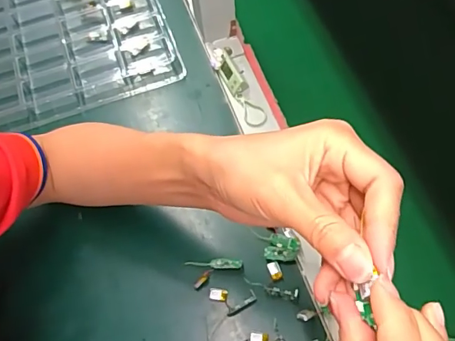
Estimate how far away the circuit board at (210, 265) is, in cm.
42.6
